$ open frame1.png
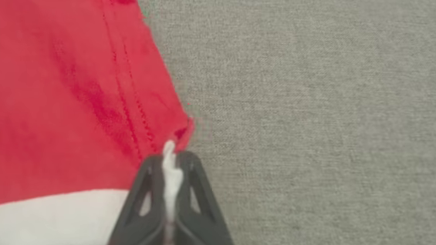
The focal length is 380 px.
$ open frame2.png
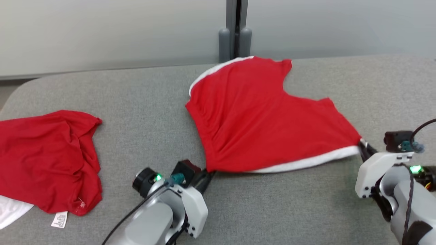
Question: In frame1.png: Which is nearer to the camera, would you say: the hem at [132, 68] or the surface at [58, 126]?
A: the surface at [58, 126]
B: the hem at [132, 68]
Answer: A

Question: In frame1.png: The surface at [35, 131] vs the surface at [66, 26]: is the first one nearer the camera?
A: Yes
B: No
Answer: A

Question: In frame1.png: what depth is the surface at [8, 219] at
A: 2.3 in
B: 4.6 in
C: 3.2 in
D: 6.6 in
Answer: B

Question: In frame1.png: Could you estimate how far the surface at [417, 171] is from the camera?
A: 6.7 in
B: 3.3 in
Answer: A

